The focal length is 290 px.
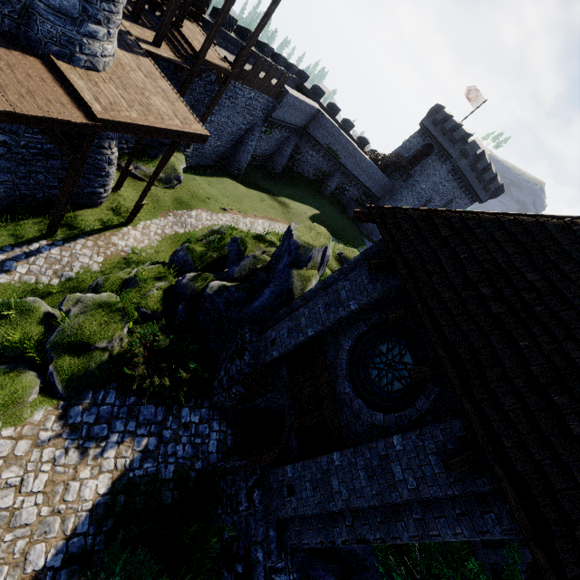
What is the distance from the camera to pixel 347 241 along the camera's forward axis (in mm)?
35594

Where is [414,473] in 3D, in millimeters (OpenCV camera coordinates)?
(2147, 3162, 4996)

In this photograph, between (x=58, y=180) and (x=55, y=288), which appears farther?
(x=58, y=180)

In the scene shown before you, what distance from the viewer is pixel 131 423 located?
8.05 m

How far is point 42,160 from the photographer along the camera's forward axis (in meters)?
10.9

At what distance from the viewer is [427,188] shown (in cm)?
3959

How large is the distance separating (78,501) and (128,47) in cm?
1594

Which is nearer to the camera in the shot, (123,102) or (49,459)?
(49,459)

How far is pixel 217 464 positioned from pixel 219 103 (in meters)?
23.3

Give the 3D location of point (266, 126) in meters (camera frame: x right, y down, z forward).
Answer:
(-2.29, -16.23, 28.78)

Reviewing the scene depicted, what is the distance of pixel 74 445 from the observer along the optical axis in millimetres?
7172

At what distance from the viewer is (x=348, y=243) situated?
35469 mm

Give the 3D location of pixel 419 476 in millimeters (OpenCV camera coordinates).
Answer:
(2197, 3168, 4934)

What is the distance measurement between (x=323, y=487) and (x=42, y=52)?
1390cm

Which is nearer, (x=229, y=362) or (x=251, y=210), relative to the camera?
(x=229, y=362)

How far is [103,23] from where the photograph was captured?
905 cm

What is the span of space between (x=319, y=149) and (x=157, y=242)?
2813 cm

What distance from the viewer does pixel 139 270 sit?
33.4 ft

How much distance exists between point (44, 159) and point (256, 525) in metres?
14.0

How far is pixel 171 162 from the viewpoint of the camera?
19.2m

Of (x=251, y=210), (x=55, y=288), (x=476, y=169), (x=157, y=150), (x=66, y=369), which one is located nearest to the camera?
(x=66, y=369)

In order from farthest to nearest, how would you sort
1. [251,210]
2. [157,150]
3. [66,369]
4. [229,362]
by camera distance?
[251,210]
[157,150]
[229,362]
[66,369]

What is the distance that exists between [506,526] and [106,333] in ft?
32.0
